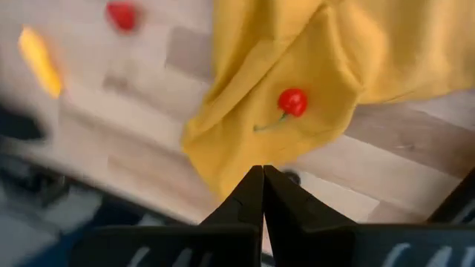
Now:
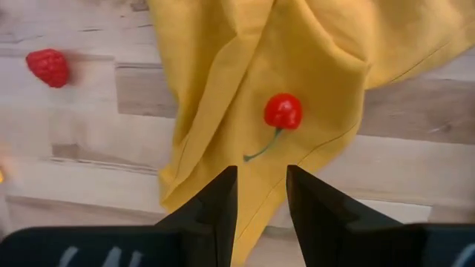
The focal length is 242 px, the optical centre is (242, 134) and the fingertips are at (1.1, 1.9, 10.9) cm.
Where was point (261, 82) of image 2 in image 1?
[282, 76]
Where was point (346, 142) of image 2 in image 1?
[332, 138]
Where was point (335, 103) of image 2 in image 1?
[332, 107]
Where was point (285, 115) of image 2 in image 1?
[293, 105]
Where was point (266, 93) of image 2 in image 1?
[283, 86]
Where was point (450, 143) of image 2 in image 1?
[408, 159]
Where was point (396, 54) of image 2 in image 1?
[390, 84]
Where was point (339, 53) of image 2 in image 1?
[346, 72]
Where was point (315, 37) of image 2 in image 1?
[332, 54]
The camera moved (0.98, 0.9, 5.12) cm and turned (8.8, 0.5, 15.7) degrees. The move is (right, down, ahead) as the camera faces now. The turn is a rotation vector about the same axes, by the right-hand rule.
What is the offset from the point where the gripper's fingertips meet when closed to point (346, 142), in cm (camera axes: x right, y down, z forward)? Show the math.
Match in image 1: (332, 138)
Lens distortion: small
Without the rotation = (332, 138) rotated by (-8.8, -0.5, -15.7) degrees = (333, 151)
Shift in x = 333 - 346 = -13 px
Pixels from centre = 333 - 242 = 91 px
Depth = (focal length × move right - pixels from centre × move ahead) / shift = (242 × 0.98 - 91 × 5.12) / (-13) = (237.16 - 465.92) / (-13) = -228.76 / (-13) = 17.6 cm
Right of the camera = (x - centre x) × depth / focal length = (346 - 242) × 17.6 / 242 = 7.6 cm
Down from the camera = (y - centre y) × depth / focal length = (142 - 134) × 17.6 / 242 = 0.6 cm
Offset = (right, down, depth) - fingertips = (7.6, 0.6, 17.6) - (1.1, 1.9, 10.9) = (6.5, -1.3, 6.7) cm
Between the fingers? no
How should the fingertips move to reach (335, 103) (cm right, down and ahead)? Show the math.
Match in image 1: (332, 107)
Lens distortion: small
Without the rotation = (332, 107) rotated by (-8.8, -0.5, -15.7) degrees = (323, 121)
Shift in y = 121 - 103 = 18 px
Pixels from centre = 121 - 134 = -13 px
Depth = (focal length × move down - pixels from centre × move ahead) / shift = (242 × 0.9 - (-13) × 5.12) / 18 = (217.8 - (-66.56)) / 18 = 284.36 / 18 = 15.8 cm
Right of the camera = (x - centre x) × depth / focal length = (335 - 242) × 15.8 / 242 = 6.1 cm
Down from the camera = (y - centre y) × depth / focal length = (103 - 134) × 15.8 / 242 = -2.0 cm
Offset = (right, down, depth) - fingertips = (6.1, -2.0, 15.8) - (1.1, 1.9, 10.9) = (5.0, -3.9, 4.9) cm
Between the fingers? no
